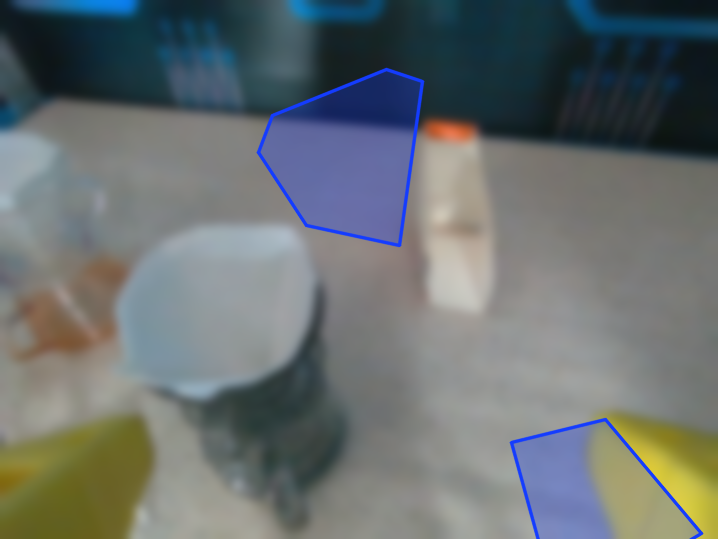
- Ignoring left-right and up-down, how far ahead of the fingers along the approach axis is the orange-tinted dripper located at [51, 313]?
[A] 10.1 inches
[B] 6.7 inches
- A
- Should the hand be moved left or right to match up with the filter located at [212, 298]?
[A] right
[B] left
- B
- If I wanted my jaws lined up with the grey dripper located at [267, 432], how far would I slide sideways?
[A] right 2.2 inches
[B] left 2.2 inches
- B
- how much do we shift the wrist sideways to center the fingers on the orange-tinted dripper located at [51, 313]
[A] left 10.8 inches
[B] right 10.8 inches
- A
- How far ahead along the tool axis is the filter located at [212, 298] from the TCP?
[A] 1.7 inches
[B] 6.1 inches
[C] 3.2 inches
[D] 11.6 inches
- B
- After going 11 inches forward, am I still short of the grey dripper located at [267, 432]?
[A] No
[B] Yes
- A
